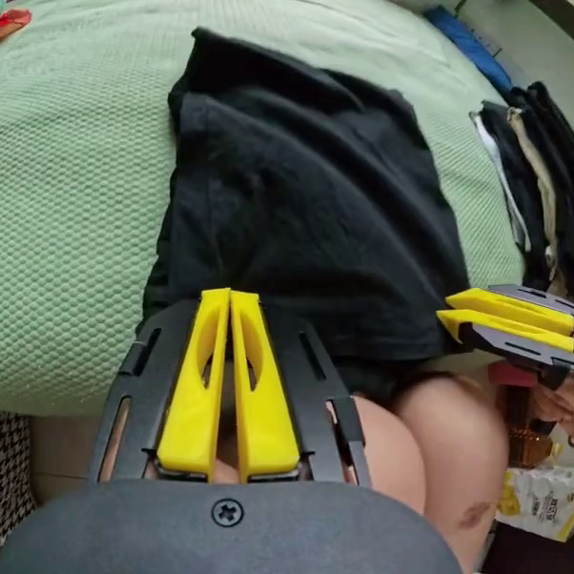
depth at the surface at (x=71, y=353) (m) ... 0.15
the surface at (x=371, y=227) depth (from camera) (m) ... 0.23
farther from lens, the surface at (x=186, y=528) or the surface at (x=345, y=137) ... surface at (x=345, y=137)
farther from viewpoint the surface at (x=373, y=192) vs the surface at (x=312, y=434) ... surface at (x=373, y=192)
the surface at (x=180, y=211) depth from viewpoint (m) ... 0.19
